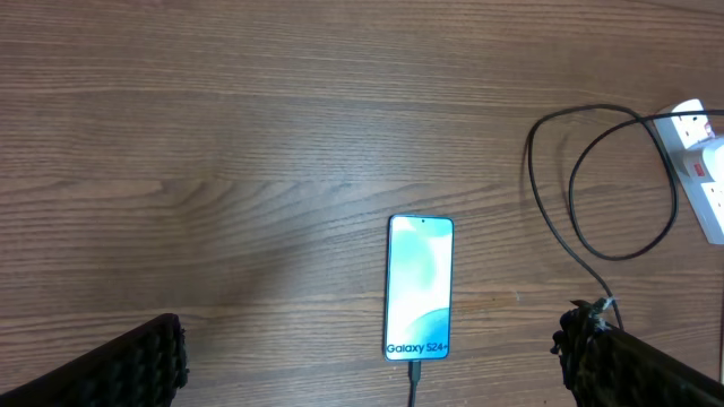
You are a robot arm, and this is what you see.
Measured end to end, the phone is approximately 6 in.
